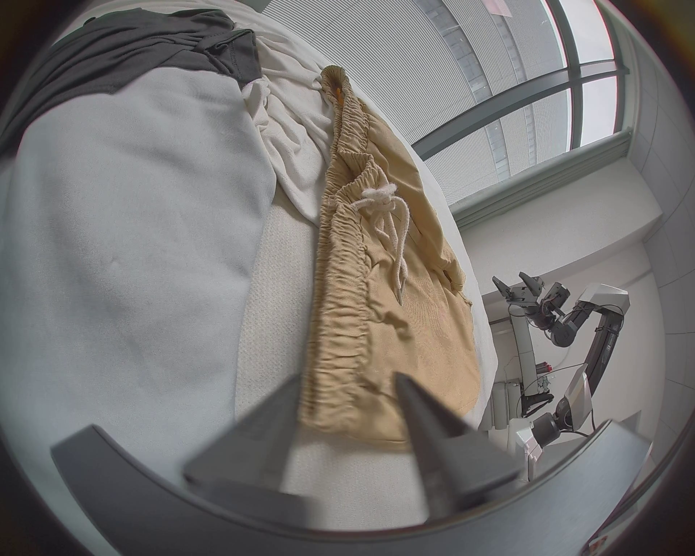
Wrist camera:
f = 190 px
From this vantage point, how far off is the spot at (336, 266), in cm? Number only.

10.9

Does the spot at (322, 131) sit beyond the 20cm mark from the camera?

No.

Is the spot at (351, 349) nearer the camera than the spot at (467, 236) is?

Yes.

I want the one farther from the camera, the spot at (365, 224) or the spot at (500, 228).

spot at (500, 228)

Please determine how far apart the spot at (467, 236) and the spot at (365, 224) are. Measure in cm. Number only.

220.9

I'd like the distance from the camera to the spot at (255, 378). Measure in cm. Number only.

7.0

